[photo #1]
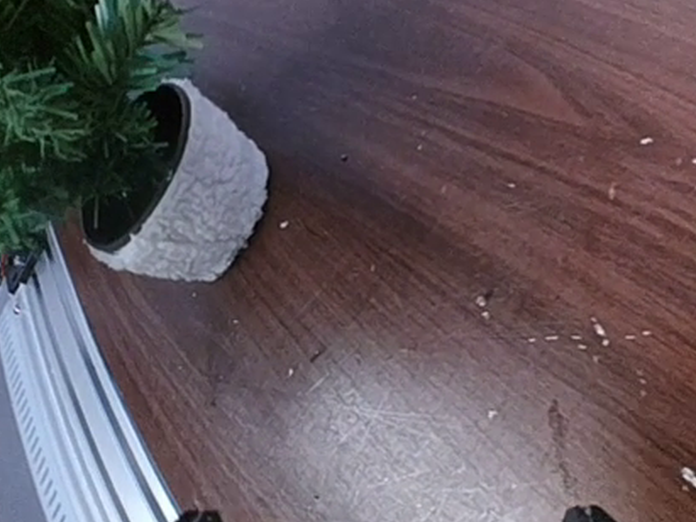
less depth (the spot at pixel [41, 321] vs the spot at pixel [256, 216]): spot at pixel [256, 216]
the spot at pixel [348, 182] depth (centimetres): 28.2
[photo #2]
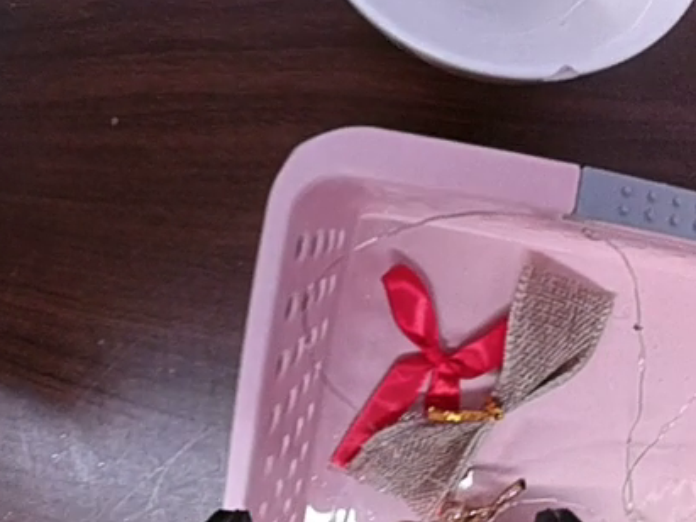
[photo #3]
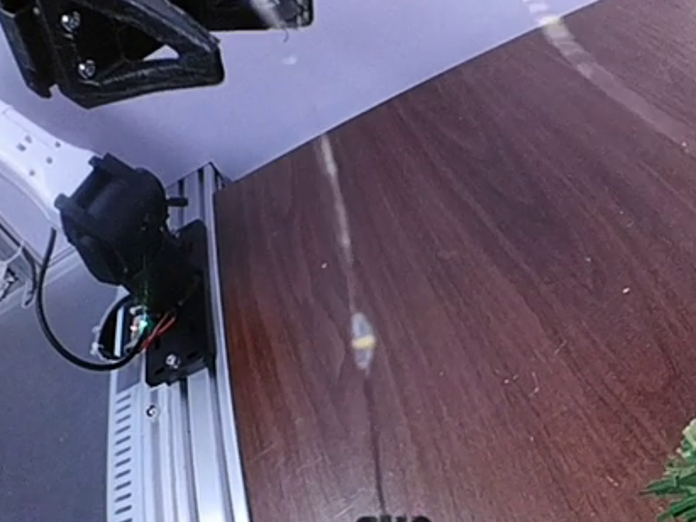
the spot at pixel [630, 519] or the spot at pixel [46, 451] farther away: spot at pixel [46, 451]
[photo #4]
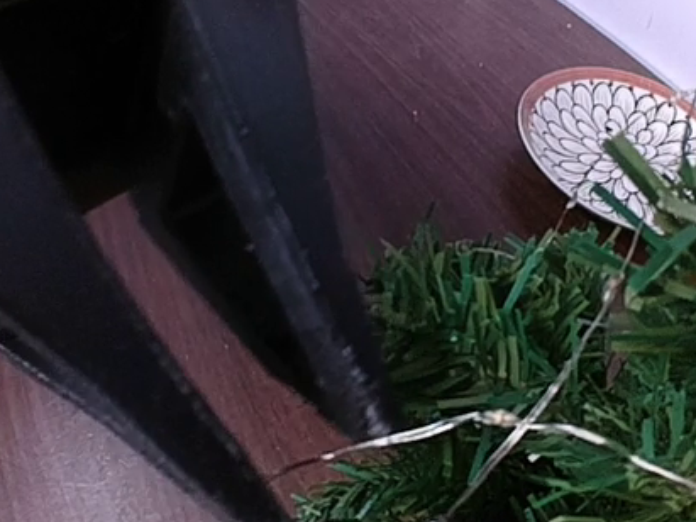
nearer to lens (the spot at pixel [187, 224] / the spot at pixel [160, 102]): spot at pixel [160, 102]
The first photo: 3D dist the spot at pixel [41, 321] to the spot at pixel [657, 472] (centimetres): 46.4
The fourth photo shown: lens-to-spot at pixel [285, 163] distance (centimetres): 7.8
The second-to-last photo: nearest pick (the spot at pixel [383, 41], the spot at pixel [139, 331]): spot at pixel [139, 331]
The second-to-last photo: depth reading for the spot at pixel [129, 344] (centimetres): 52.2
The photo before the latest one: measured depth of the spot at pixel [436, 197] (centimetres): 48.4
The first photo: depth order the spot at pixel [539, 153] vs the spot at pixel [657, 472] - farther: spot at pixel [539, 153]
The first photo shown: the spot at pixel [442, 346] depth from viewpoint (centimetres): 22.4
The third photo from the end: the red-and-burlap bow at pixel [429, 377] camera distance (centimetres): 20.0
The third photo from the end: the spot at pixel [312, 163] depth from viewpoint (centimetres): 12.2
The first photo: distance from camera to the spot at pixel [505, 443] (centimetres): 19.5
